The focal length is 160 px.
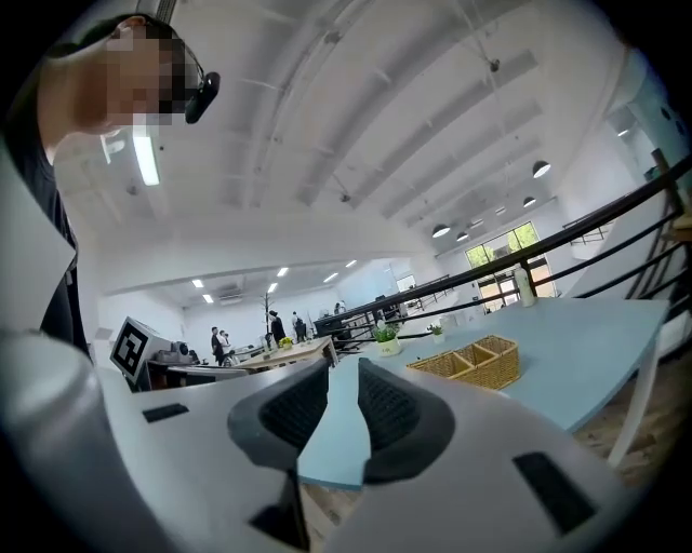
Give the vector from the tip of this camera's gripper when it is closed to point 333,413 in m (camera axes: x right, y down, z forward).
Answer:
(-0.029, 0.364, 0.315)

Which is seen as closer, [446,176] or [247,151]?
[247,151]

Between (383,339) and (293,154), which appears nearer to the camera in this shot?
(383,339)

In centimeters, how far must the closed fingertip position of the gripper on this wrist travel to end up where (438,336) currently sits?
74.2

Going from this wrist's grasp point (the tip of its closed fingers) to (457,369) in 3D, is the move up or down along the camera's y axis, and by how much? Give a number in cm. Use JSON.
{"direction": "down", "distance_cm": 19.9}

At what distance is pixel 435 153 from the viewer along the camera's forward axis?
10.022ft

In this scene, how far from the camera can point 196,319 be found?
427.9cm

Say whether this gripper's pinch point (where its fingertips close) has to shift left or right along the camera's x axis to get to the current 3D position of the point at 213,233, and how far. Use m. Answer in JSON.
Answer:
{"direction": "left", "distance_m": 2.192}

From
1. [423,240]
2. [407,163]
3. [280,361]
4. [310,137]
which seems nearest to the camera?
[280,361]

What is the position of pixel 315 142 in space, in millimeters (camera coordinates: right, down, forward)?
(-497, -2277, 2207)

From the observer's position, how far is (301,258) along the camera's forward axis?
3054 mm

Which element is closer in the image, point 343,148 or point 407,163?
point 343,148

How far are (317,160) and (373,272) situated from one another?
408.6 cm

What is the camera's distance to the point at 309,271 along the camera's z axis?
5610mm

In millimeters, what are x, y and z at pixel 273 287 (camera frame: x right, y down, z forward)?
(-2530, 308, 5429)

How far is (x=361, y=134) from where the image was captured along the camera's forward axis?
2.08 m

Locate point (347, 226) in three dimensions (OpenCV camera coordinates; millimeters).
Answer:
(62, -1371, 4100)

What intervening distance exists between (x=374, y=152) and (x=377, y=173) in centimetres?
65.0

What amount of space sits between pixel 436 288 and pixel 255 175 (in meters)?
2.83

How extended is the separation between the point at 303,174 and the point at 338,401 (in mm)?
3458

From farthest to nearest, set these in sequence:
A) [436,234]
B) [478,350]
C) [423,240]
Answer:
[423,240] > [436,234] > [478,350]

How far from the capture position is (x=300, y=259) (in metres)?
3.04

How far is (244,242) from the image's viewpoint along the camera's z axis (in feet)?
8.26

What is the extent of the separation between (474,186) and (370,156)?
3684 mm

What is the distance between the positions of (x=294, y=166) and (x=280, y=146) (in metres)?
0.79

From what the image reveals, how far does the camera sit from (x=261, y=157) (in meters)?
1.83

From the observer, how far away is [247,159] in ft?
6.24
